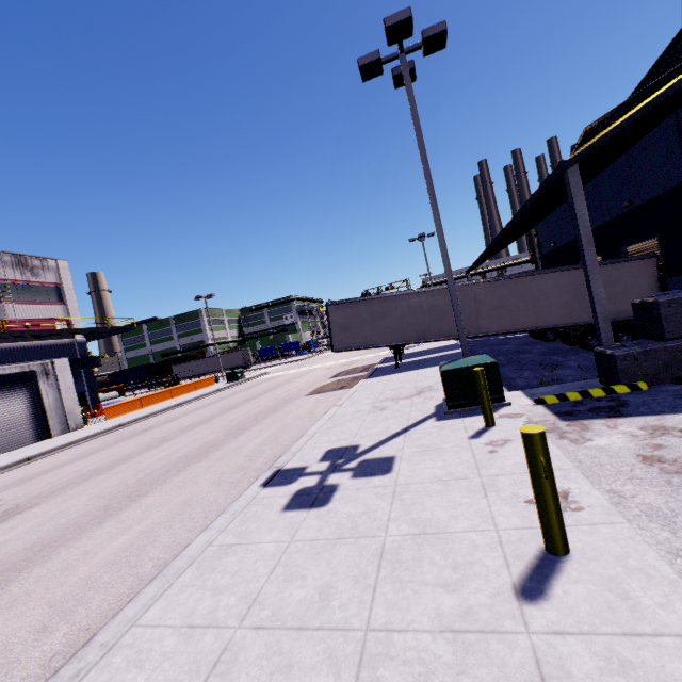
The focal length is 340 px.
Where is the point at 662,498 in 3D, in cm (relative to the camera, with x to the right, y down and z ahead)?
(366, 179, 388)

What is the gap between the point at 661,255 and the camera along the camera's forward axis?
1474 cm

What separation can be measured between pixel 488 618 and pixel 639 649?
3.09 feet

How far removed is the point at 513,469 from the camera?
16.3ft

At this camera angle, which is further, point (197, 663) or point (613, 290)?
point (613, 290)

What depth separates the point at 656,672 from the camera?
212cm

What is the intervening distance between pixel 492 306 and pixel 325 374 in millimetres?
12884

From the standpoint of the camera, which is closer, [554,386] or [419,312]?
[554,386]

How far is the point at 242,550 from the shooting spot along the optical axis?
4.44m

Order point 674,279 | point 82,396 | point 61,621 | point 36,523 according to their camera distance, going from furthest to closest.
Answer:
point 82,396 → point 674,279 → point 36,523 → point 61,621

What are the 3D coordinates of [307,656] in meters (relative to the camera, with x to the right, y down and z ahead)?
(-0.27, 2.54, 2.74)

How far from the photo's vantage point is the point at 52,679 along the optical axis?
120 inches

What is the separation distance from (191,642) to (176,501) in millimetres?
4723

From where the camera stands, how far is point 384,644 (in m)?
2.71

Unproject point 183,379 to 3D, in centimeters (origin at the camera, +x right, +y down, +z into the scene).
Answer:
(-3221, 797, 6988)

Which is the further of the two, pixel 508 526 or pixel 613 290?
pixel 613 290

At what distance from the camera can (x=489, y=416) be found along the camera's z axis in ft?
22.3

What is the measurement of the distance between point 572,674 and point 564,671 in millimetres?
47

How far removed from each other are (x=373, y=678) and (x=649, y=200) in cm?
1994

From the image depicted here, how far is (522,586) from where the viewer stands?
295 centimetres

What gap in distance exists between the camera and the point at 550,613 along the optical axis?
2.65 metres

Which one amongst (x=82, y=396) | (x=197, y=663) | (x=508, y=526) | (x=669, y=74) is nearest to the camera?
(x=197, y=663)

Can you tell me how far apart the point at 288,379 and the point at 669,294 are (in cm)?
2347
